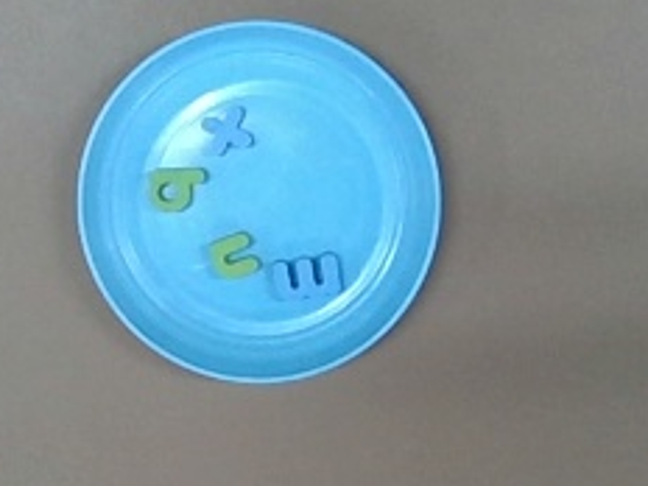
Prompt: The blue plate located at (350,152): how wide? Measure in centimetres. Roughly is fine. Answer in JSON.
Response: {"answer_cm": 20}

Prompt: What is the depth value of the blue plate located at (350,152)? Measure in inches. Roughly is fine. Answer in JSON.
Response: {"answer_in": 24}

